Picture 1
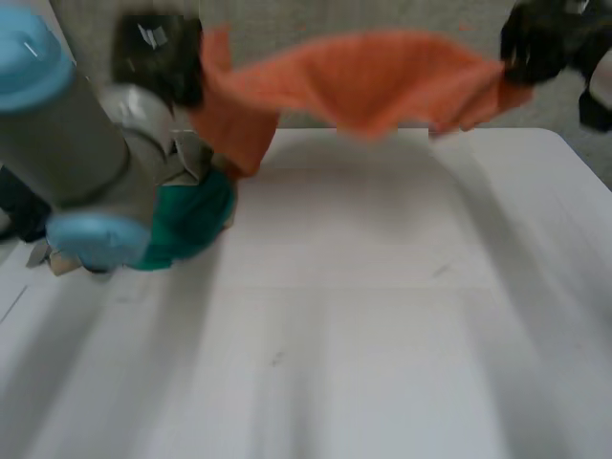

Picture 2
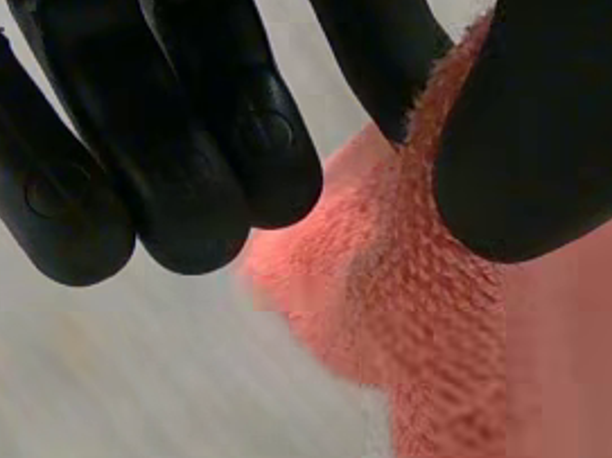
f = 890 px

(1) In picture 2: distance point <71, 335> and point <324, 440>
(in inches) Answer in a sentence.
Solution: It's about 7.1 inches.
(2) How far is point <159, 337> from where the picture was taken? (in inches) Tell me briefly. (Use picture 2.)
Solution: About 22.7 inches.
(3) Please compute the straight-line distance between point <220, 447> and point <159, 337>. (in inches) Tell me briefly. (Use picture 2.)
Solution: Close to 3.3 inches.
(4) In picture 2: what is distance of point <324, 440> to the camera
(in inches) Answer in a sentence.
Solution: The depth is 22.8 inches.
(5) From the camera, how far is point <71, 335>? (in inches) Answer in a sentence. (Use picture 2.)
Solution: It's roughly 22.6 inches from the lens.
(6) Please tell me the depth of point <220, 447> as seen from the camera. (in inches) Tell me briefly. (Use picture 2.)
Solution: Roughly 22.5 inches from the viewpoint.
